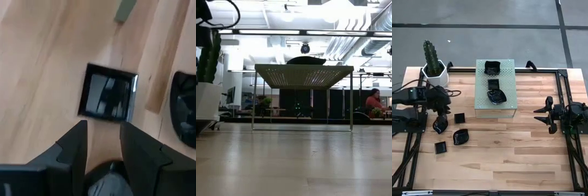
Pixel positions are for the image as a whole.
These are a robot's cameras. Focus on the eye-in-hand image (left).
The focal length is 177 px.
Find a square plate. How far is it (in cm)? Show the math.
Location: (107, 99)
Edge pixels: (82, 89), (134, 99)
Apparent size = √((134 − 82)² + (99 − 89)²) = 53 px
Real size ≈ 6.5 cm
Depth = focal length × real size / apparent size = 177 × 6.5 / 53 = 21.7 cm
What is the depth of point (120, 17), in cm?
22.9
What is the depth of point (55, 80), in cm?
21.5
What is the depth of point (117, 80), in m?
0.217
